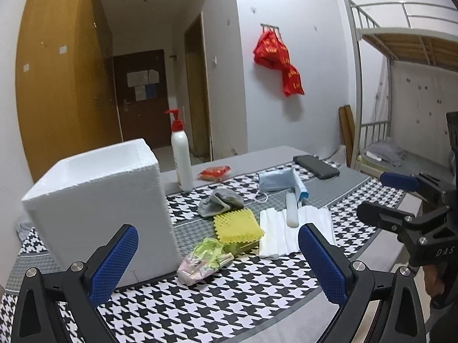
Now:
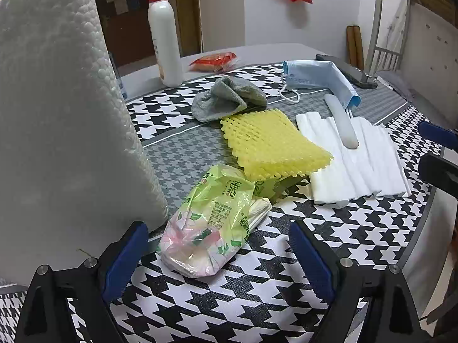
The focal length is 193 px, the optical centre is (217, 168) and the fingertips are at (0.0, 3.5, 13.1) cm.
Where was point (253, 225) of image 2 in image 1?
[222, 263]
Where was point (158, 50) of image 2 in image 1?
[178, 165]
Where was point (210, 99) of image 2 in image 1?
[208, 203]
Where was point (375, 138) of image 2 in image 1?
[316, 218]
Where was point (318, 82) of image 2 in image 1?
[283, 184]
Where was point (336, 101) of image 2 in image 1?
[292, 197]
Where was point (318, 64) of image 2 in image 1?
[282, 172]
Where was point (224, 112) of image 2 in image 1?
[215, 212]
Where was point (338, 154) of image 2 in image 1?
[282, 231]
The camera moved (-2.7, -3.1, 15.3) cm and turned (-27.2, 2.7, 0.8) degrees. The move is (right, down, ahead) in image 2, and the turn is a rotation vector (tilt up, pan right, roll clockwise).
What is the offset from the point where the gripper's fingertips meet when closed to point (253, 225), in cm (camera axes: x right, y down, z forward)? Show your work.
In image 1: (222, 263)
Lens distortion: too large to triangulate
Depth by eye ≈ 11.6 cm
Right of the camera ≈ 2.3 cm
Down from the camera ≈ 3.5 cm
From the fingertips = (right, down, depth) − fingertips = (2.3, 3.5, 11.6) − (0.0, 3.5, 13.1) = (2.3, 0.0, -1.5) cm
Between the fingers? maybe
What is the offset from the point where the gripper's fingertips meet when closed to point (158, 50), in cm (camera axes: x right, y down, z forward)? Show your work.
In image 1: (178, 165)
Lens distortion: too large to triangulate
Depth by eye ≈ 23.4 cm
Right of the camera ≈ -8.6 cm
Down from the camera ≈ -17.4 cm
From the fingertips = (right, down, depth) − fingertips = (-8.6, -17.4, 23.4) − (0.0, 3.5, 13.1) = (-8.6, -20.9, 10.3) cm
Between the fingers? no
